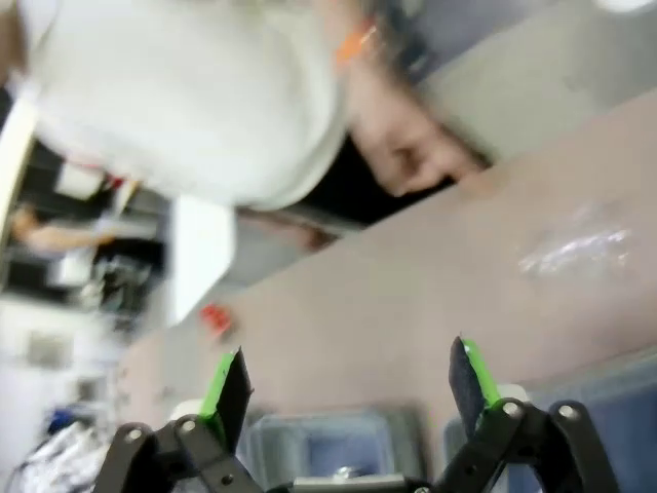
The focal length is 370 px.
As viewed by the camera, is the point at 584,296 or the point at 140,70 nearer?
the point at 584,296

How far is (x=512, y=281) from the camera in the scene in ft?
1.345

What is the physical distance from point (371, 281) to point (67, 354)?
5.328 m

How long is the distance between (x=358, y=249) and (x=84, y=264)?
14.655 ft

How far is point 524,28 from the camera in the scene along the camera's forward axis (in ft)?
4.081

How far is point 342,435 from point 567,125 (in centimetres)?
124.5

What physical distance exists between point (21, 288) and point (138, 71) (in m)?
5.460

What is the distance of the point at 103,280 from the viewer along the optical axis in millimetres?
4110

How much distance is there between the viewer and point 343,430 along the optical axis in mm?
558

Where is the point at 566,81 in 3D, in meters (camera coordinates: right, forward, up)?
(0.898, 1.104, 0.652)

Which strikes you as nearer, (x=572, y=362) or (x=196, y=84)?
(x=572, y=362)

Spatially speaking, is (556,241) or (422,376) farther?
(422,376)

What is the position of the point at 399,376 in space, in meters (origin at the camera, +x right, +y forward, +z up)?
(0.103, 0.510, -0.172)

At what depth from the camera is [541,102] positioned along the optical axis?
1185 millimetres

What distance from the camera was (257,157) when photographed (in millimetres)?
545

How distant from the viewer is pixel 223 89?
1.506 feet

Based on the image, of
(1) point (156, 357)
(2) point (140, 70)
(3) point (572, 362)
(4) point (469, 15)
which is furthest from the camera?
(1) point (156, 357)

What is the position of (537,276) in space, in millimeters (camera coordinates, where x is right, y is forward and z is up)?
(242, 387, -25)

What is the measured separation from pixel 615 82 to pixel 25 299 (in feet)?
20.297

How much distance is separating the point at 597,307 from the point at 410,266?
10.67 inches

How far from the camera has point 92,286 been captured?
157.67 inches

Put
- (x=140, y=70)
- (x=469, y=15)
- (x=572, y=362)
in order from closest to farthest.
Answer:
(x=572, y=362) < (x=140, y=70) < (x=469, y=15)

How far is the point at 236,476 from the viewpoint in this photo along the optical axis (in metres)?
0.077
